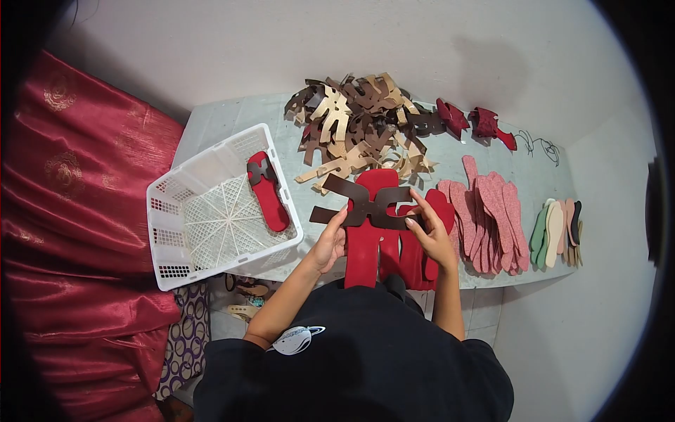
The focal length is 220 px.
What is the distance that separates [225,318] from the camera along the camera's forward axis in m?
1.23

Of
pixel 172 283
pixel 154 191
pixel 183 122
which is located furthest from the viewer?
pixel 183 122

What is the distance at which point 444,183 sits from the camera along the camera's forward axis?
634 millimetres

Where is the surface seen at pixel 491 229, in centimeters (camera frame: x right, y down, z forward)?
(50.5, 5.5, 54.9)

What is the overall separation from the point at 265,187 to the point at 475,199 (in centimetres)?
66.6

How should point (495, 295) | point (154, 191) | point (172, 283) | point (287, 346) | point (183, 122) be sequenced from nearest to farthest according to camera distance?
point (287, 346) → point (172, 283) → point (154, 191) → point (183, 122) → point (495, 295)

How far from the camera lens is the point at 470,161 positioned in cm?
64.9

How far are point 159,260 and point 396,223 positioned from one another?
0.66 metres

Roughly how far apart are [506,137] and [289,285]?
973 millimetres

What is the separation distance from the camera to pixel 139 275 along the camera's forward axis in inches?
30.08

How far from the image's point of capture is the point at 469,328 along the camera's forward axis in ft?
3.78

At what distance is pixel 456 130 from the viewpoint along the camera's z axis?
0.64 meters

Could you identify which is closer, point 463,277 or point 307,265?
point 307,265

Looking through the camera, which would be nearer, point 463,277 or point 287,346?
point 287,346

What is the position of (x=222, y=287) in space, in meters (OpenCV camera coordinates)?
(-0.762, 0.528, 1.311)

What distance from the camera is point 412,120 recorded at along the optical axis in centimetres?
62.9

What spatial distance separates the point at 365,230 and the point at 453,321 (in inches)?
9.55

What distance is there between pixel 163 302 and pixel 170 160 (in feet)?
2.09

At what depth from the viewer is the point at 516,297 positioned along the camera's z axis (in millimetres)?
1017

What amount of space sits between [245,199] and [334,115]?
39.0 cm

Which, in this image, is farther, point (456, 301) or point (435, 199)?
point (435, 199)

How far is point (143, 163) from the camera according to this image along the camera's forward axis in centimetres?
62.8

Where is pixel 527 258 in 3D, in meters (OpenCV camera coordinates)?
(0.686, 0.163, 0.513)
